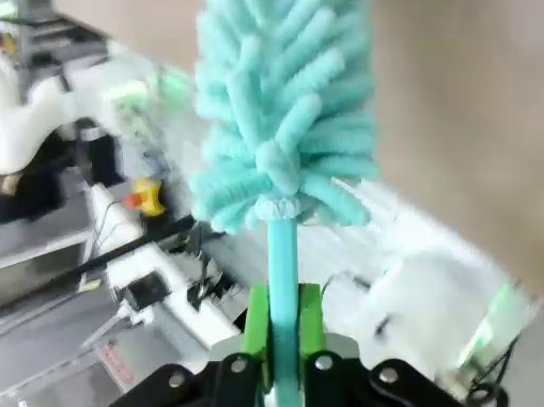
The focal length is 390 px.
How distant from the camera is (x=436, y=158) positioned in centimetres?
29.3

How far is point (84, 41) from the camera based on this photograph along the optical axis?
201.3 cm

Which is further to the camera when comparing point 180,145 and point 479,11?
point 180,145

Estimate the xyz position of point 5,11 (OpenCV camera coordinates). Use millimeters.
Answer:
(-1418, -1045, 1537)

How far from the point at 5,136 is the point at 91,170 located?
1.587m

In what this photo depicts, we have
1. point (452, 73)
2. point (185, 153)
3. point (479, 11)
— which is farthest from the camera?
point (185, 153)

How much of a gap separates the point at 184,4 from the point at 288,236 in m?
0.423

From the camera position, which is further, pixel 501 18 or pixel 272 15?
pixel 501 18

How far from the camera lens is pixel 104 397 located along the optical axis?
2434 millimetres

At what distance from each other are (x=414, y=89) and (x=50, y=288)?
21.25 inches

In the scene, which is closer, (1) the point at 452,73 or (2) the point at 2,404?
(1) the point at 452,73

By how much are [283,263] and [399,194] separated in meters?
0.237

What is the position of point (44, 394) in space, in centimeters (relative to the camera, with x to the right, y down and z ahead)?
(-171.9, 142.3, 230.1)

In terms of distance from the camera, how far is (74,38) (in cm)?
196.8

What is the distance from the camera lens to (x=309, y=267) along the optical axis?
2.185 feet

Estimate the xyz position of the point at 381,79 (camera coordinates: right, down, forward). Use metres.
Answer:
(0.090, -0.103, 0.301)

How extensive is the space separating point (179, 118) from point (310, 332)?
731 millimetres

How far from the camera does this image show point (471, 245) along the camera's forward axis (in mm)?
297

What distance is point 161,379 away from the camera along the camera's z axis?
9.6cm

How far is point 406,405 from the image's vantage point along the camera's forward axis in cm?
8.4

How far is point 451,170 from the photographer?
0.287 m

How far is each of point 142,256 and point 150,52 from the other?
0.588m

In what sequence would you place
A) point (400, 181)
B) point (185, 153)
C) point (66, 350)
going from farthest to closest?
point (66, 350) → point (185, 153) → point (400, 181)
